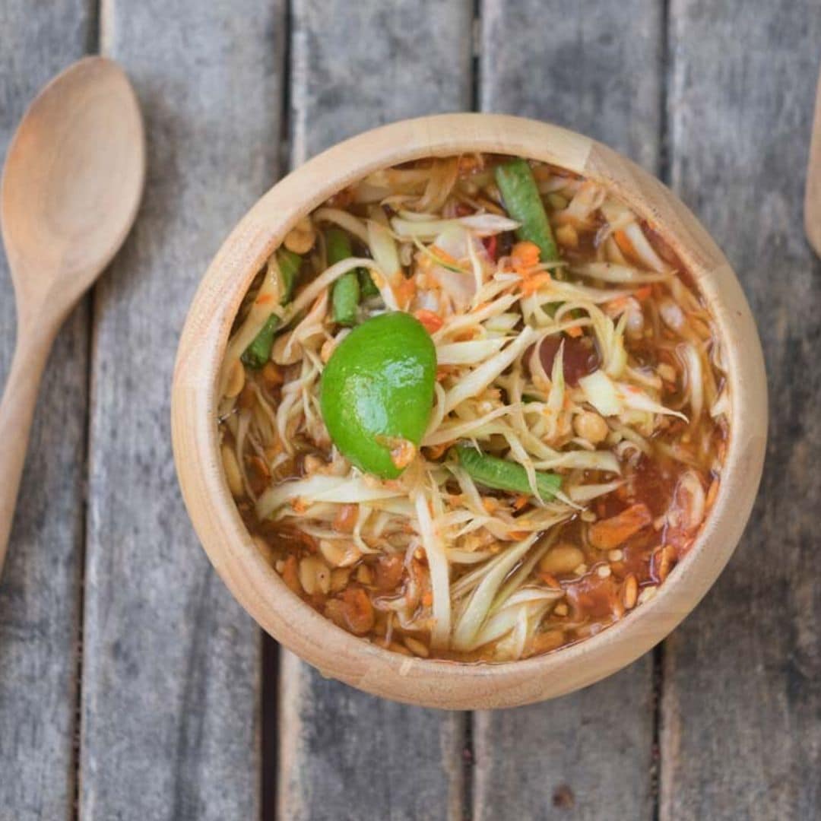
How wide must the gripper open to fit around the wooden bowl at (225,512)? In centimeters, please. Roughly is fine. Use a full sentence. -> The real width of the wooden bowl at (225,512) is roughly 16 centimeters.
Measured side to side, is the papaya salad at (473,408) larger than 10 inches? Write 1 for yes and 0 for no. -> 0
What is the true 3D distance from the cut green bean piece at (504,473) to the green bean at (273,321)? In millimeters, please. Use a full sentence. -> A straight line from the cut green bean piece at (504,473) to the green bean at (273,321) would be 77 millimeters long.
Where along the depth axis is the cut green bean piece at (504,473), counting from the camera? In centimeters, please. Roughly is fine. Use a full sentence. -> The cut green bean piece at (504,473) sits 50 centimeters from the camera.
